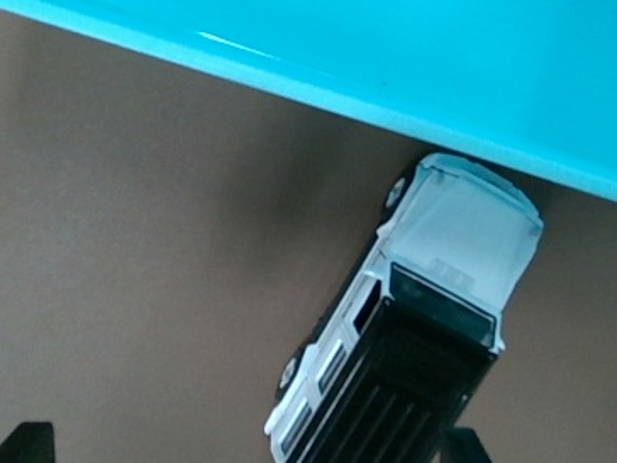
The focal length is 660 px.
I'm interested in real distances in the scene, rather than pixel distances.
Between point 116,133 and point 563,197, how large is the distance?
17.2 centimetres

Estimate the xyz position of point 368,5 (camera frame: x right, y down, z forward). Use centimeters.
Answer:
(2.2, -8.2, 23.6)

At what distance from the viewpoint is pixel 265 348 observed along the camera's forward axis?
26.2 cm

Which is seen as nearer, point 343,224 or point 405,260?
point 405,260

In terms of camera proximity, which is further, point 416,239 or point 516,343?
point 516,343

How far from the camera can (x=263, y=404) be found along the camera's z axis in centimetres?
26.7

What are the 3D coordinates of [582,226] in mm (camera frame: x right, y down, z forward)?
(107, -2, 257)

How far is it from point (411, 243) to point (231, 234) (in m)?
0.073

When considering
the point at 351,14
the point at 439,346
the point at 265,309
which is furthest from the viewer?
the point at 265,309

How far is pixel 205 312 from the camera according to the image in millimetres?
258

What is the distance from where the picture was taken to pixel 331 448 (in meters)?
0.211

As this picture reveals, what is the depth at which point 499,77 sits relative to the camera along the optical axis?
243 mm

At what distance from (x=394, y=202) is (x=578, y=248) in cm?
8.0

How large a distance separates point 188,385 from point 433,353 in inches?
4.22

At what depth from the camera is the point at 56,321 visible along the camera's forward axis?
0.256 metres

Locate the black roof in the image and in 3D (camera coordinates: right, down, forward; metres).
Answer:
[409,367], at (0.031, 0.042, 0.205)

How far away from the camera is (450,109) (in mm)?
245

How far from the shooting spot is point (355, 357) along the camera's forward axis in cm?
20.7
